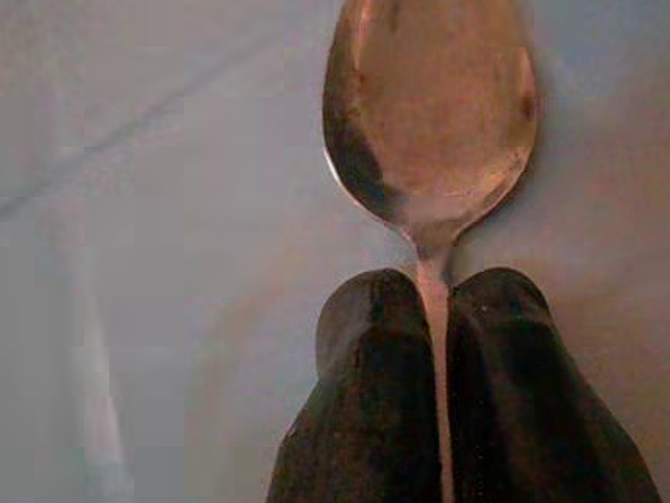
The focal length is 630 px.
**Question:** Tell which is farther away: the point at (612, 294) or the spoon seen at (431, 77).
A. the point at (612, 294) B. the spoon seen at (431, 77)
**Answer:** B.

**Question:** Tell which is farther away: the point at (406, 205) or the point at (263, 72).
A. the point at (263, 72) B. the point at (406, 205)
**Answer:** A.

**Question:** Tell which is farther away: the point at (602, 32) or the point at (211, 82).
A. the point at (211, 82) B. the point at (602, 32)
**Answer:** A.

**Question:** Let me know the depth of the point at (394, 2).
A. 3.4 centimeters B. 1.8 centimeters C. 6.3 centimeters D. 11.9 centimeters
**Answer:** D.

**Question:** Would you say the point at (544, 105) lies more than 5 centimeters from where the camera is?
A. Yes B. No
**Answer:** A.

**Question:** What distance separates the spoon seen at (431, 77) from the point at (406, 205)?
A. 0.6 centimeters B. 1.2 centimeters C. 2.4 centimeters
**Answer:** C.

